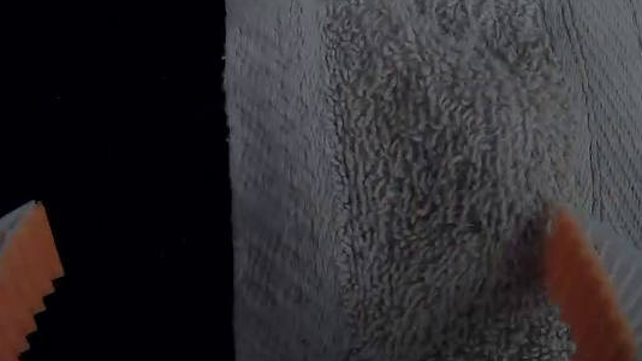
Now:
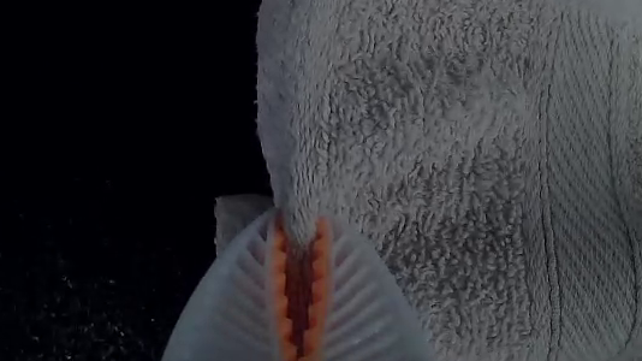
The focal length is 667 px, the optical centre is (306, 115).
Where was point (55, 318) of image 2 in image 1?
out of view
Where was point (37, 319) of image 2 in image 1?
out of view
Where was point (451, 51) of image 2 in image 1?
moved
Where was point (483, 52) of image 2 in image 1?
moved
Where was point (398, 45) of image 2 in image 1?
moved
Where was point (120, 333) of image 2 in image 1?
out of view
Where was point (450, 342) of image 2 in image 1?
out of view
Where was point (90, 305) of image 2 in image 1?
out of view
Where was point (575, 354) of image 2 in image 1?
out of view
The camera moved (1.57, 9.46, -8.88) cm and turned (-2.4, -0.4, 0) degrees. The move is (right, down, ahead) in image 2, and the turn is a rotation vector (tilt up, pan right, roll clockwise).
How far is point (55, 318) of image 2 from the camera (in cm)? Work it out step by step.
Same point in image 1: out of view, so can't triangulate
Depth by eye ≈ 17.9 cm
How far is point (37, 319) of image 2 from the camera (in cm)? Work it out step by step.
Same point in image 1: out of view, so can't triangulate
Depth by eye ≈ 17.8 cm
